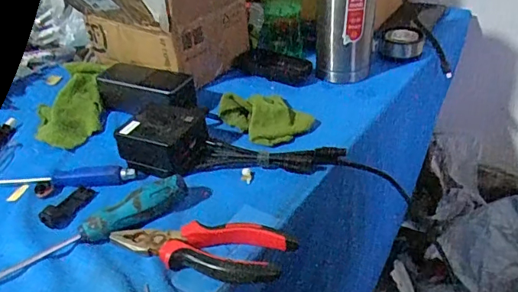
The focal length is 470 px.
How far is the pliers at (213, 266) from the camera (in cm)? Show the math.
Opposite edges: (109, 239), (298, 244)
Actual span across the view ≈ 16.8 cm
Apparent span = √((298 - 109)² + (244 - 239)²) = 189 px
Distance = focal length × actual span / apparent span = 470 × 16.8 / 189 = 41.8 cm
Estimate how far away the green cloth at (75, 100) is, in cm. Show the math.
Opposite edges: (70, 62), (70, 149)
Actual span across the view ≈ 11.9 cm
Apparent span = 149 - 62 = 87 px
Distance = focal length × actual span / apparent span = 470 × 11.9 / 87 = 64.3 cm
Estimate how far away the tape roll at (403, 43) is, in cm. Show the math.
Opposite edges: (375, 44), (424, 44)
Actual span across the view ≈ 7.3 cm
Apparent span = 424 - 375 = 49 px
Distance = focal length × actual span / apparent span = 470 × 7.3 / 49 = 70.0 cm
